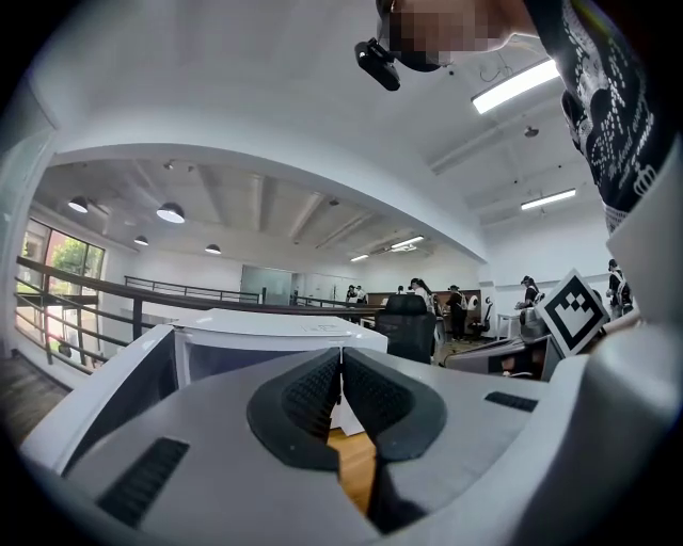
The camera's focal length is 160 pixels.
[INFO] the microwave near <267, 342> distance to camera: 0.9 ft.
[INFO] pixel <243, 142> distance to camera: 3.4 ft.
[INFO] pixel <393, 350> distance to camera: 3.9 ft.
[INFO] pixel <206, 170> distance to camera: 8.9 ft.
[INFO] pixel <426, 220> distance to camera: 6.9 ft.
